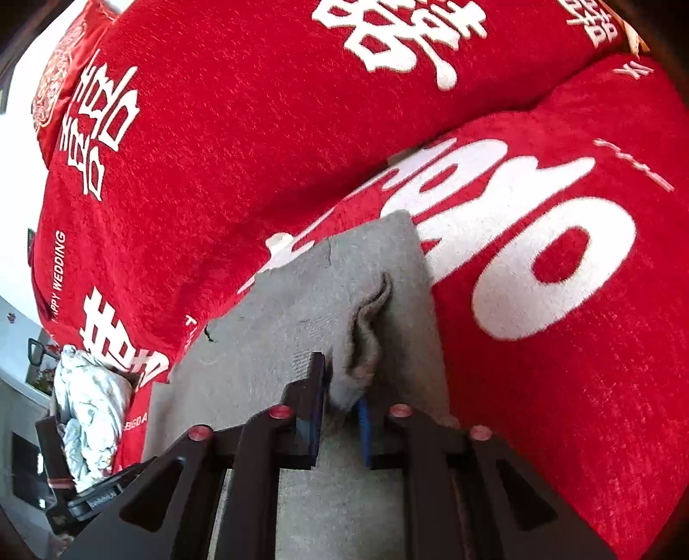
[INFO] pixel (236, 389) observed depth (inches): 8.0
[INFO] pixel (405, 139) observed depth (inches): 9.6
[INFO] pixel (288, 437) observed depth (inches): 2.8
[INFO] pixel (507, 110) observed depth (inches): 8.3
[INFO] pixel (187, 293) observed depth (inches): 14.9
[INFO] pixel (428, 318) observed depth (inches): 4.9
